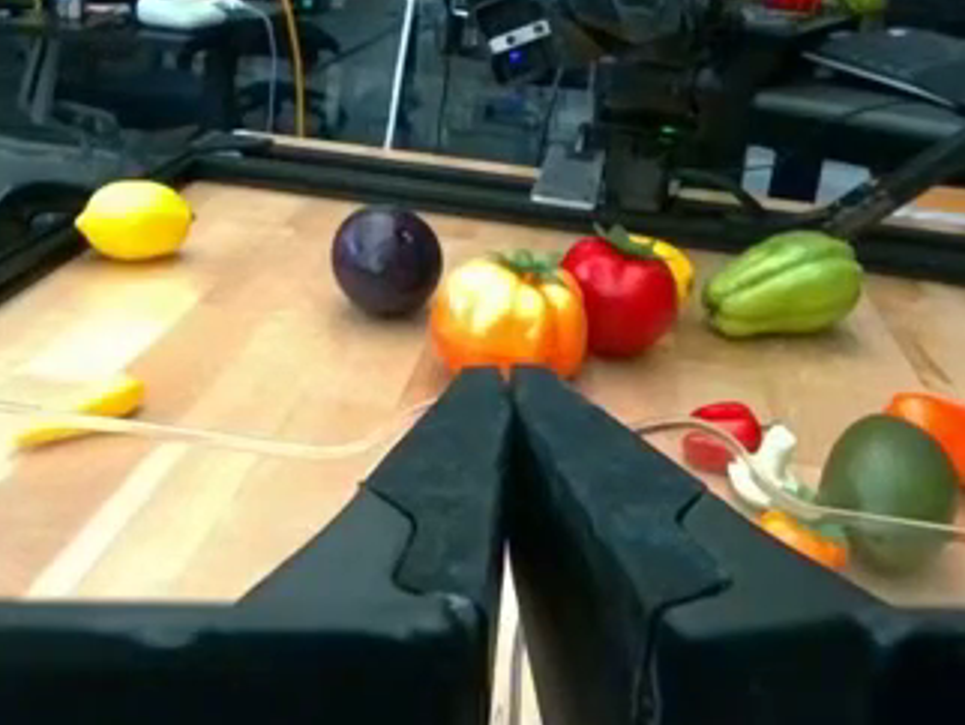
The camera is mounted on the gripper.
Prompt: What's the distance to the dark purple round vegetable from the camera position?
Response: About 0.550 m.

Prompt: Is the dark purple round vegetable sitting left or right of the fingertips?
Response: Hmm, left.

